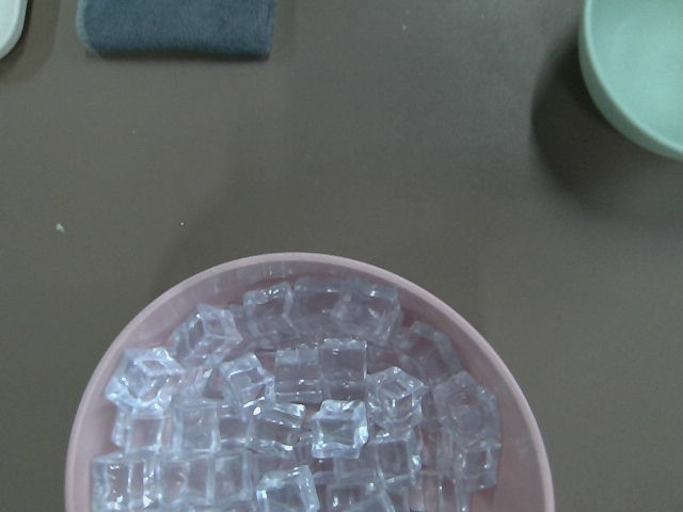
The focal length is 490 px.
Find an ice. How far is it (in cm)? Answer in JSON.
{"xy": [339, 421], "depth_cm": 23.8}
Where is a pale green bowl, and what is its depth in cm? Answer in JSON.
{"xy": [632, 37], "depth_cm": 27.1}
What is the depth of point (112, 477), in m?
0.226
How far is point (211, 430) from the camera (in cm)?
24.1
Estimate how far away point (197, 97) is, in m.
0.313
